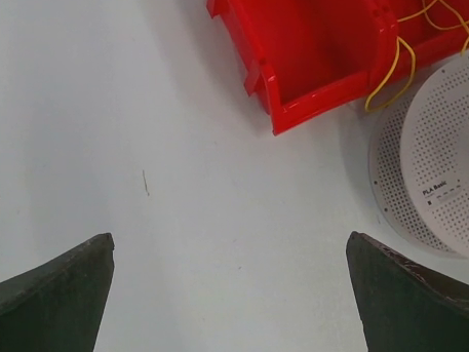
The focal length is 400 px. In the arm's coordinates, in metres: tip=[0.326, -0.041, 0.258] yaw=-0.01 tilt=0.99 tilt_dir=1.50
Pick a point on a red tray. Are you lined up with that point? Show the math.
Red tray: at (309, 14)
Where the gripper would land if it went straight down: (208, 238)
Gap right in the image ≈ 0.105 m
Gap up in the image ≈ 0.233 m
Image right, in the arm's axes = (cos(yaw), sin(yaw)) = (cos(-0.01), sin(-0.01)) = (1.000, -0.010)
Image up, in the arm's axes = (-sin(yaw), cos(yaw)) = (0.010, 1.000)
Move = gap right × image right + gap up × image up = 0.105 × (1.000, -0.010) + 0.233 × (0.010, 1.000) = (0.107, 0.232) m
New position = tip + move = (0.326, -0.041) + (0.107, 0.232) = (0.433, 0.191) m
Length of the move = √(0.107² + 0.232²) = 0.255 m
Lined up (within 0.02 m)? 0.255 ≥ 0.02, so no
